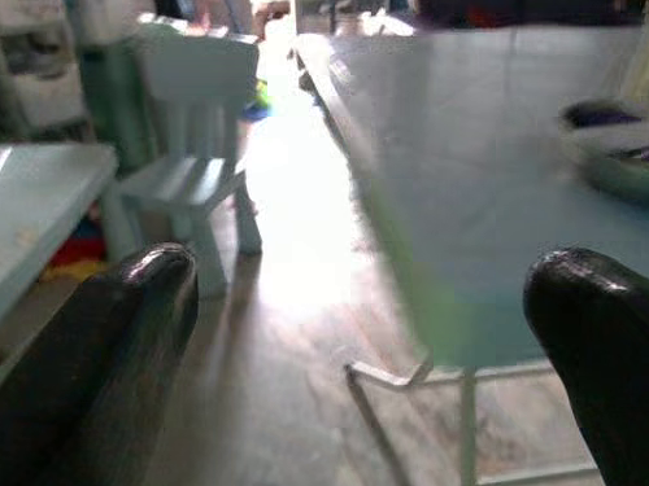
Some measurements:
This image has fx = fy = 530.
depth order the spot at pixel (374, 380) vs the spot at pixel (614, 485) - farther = spot at pixel (374, 380)
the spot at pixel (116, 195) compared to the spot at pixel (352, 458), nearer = spot at pixel (352, 458)
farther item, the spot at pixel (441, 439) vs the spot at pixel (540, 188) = spot at pixel (441, 439)
